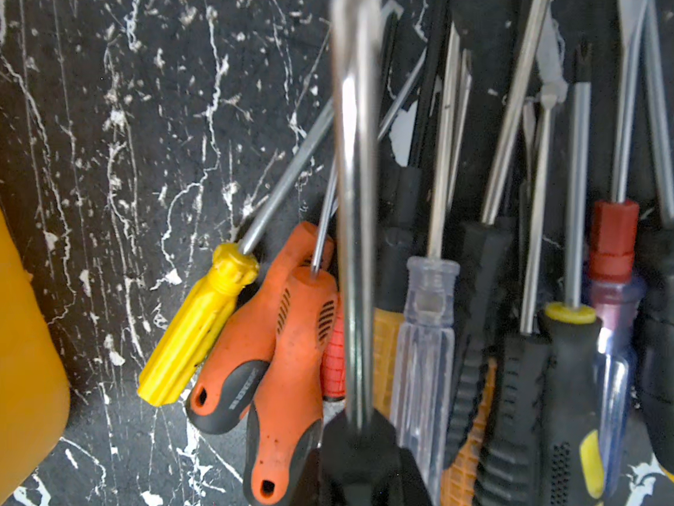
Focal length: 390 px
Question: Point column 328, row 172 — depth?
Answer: 0.140 m.

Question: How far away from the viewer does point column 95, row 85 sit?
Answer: 0.148 m.

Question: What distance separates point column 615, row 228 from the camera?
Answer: 0.114 m.

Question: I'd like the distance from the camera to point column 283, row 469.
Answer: 0.132 m.

